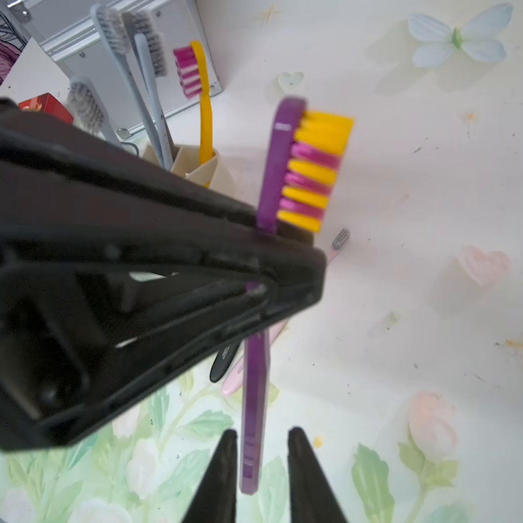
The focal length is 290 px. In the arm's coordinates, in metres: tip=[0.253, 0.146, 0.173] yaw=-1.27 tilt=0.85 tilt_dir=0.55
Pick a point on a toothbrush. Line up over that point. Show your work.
Toothbrush: pixel (310, 135)
Spot straight below the gripper: (316, 408)
Error right in the picture: about 0.024 m (measured in the arm's xy plane; from this camera angle, the point appears left of the landing spot)
Error up in the picture: about 0.067 m
Picture right, in the arm's axes = (cos(yaw), sin(yaw)) = (cos(-1.27), sin(-1.27)) = (0.296, -0.955)
Picture up, in the arm's axes = (-sin(yaw), cos(yaw)) = (0.955, 0.296)
Move = error right * picture right + error up * picture up = 0.024 * (0.296, -0.955) + 0.067 * (0.955, 0.296) = (0.071, -0.003) m
Target = tip + move = (0.253, 0.146) + (0.071, -0.003) = (0.324, 0.143) m
Length of the move = sqrt(0.071^2 + (-0.003)^2) = 0.071 m
Already lined up (within 0.02 m)? 0.071 >= 0.02, so no
